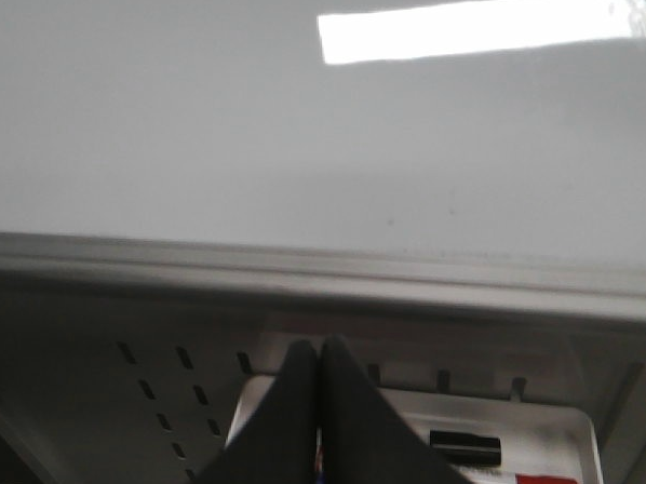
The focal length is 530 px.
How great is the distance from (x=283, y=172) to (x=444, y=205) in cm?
6.7

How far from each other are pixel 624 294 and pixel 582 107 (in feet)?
0.236

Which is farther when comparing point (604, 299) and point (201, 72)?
point (201, 72)

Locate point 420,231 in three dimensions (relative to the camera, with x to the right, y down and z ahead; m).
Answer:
(0.039, -0.004, 0.210)

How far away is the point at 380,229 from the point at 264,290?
53 millimetres

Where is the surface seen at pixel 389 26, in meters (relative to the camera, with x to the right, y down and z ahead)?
(0.027, -0.088, 0.216)

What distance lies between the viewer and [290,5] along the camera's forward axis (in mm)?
222

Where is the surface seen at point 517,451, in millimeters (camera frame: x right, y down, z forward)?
(110, 118, 303)

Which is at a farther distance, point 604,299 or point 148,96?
point 148,96

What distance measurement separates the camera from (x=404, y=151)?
0.694 feet

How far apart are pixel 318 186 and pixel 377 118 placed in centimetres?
3.6

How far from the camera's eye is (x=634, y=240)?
199 millimetres

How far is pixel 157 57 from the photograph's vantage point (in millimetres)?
228

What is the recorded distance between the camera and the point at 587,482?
0.284m

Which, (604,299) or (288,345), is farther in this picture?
(288,345)

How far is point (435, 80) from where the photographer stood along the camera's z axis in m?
0.212

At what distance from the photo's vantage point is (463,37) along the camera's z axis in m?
0.212

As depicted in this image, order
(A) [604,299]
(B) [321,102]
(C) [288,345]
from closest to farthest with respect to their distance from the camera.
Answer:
(A) [604,299] → (B) [321,102] → (C) [288,345]

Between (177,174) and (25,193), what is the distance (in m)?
0.070

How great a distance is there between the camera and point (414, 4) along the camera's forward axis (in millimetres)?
215

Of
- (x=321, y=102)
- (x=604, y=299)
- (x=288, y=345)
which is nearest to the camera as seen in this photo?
(x=604, y=299)

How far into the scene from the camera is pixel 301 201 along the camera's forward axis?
0.217m

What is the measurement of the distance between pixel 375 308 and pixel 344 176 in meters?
0.055
